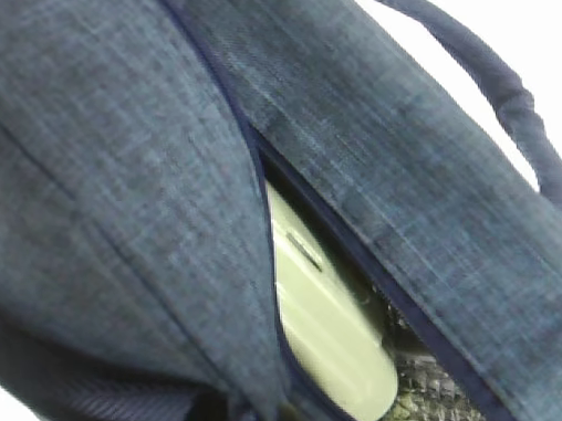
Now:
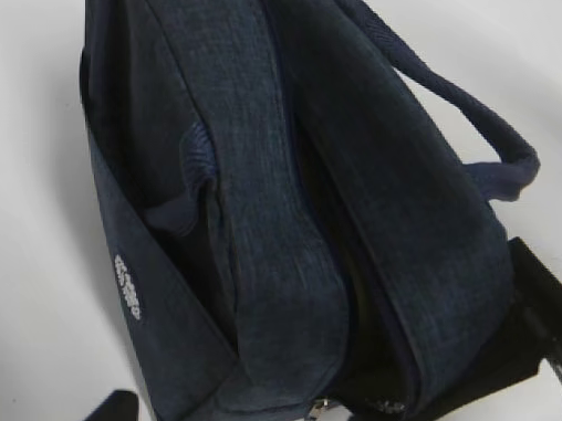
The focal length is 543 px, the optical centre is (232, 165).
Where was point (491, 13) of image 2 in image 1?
out of view
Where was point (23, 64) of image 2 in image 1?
out of view
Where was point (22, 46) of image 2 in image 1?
out of view
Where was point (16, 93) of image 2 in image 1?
out of view
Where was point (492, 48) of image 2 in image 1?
out of view
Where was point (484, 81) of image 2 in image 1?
out of view
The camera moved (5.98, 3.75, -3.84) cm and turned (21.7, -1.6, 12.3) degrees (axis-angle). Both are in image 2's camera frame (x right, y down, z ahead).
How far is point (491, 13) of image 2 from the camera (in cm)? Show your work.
Match in image 1: out of view, so can't triangulate
Depth by eye ~ 47.8 cm
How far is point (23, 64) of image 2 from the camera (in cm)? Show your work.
Match in image 1: out of view, so can't triangulate
Depth by eye ~ 39.3 cm
